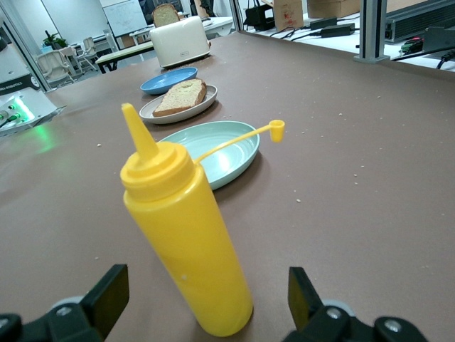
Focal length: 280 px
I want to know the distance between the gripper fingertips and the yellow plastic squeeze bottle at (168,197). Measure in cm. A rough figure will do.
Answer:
Approximately 6 cm.
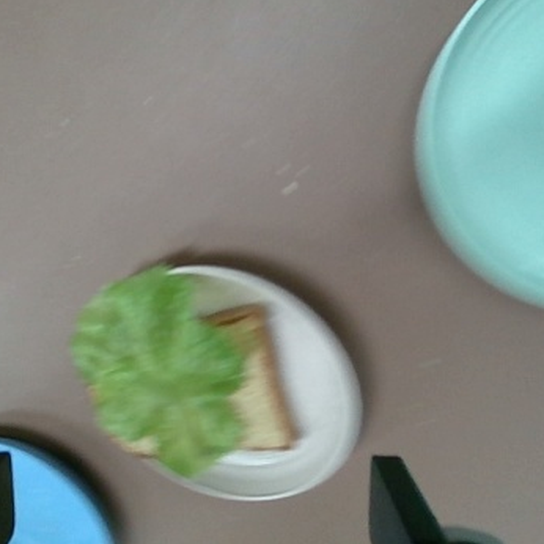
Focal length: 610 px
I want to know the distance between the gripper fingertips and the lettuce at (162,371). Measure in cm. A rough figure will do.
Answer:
Approximately 27 cm.
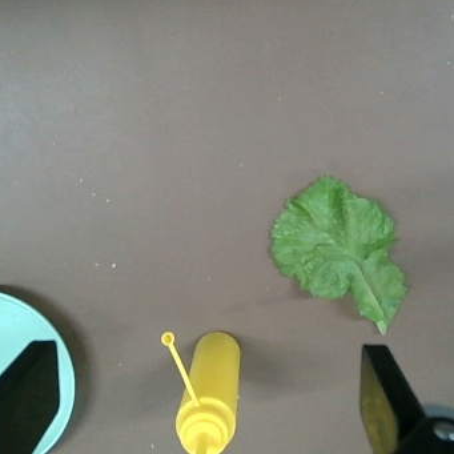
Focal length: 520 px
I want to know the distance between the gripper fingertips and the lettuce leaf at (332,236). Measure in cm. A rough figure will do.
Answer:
Approximately 37 cm.
